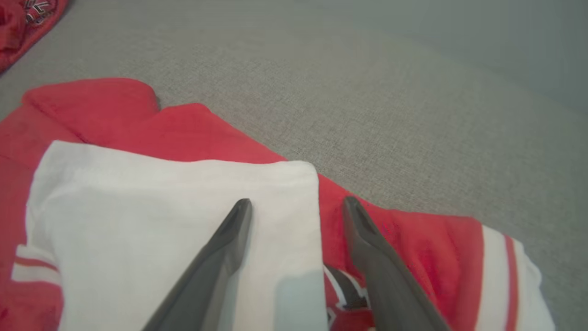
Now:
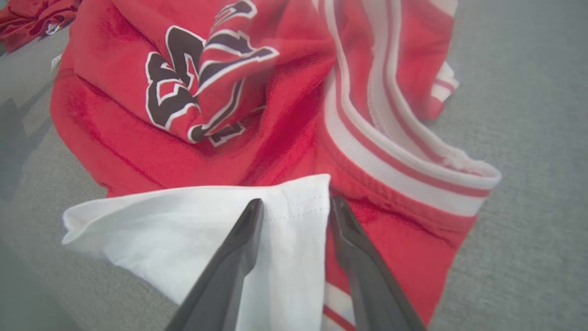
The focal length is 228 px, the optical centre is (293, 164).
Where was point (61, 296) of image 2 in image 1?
out of view
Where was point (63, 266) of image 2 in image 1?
out of view
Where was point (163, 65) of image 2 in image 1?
out of view
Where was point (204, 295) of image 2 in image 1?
on the gripper
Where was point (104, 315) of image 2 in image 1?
out of view
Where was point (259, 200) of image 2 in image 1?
on the gripper
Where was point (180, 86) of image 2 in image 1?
out of view
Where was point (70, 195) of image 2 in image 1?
out of view
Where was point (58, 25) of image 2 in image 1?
out of view
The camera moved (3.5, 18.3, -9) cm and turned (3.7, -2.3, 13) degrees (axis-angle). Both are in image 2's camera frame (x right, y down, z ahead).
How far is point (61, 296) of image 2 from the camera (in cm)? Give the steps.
In image 1: out of view, so can't triangulate
Depth ≈ 12.4 cm
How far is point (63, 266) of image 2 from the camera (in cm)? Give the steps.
In image 1: out of view, so can't triangulate
Depth ≈ 13.1 cm
